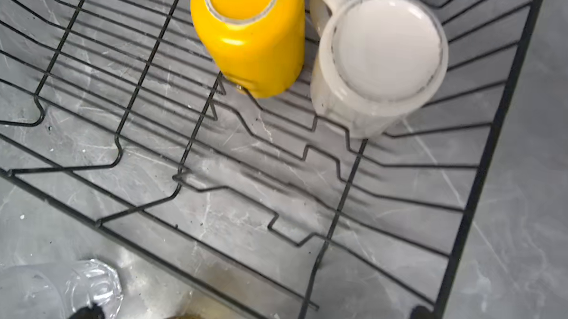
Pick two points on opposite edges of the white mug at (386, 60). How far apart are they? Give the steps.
Actual size ≈ 8.1 cm
Edge pixels: (316, 61), (447, 60)
Apparent size = √((447 − 316)² + (61 − 60)²) = 131 px
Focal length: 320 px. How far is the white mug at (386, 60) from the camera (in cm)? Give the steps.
Distance = focal length × actual size ÷ apparent size = 320 × 8.1 ÷ 131 = 19.8 cm
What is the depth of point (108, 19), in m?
0.372
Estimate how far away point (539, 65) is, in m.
0.293
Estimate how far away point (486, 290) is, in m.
0.268
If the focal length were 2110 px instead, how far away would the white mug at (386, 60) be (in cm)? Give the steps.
Distance = focal length × actual size ÷ apparent size = 2110 × 8.1 ÷ 131 = 130.5 cm
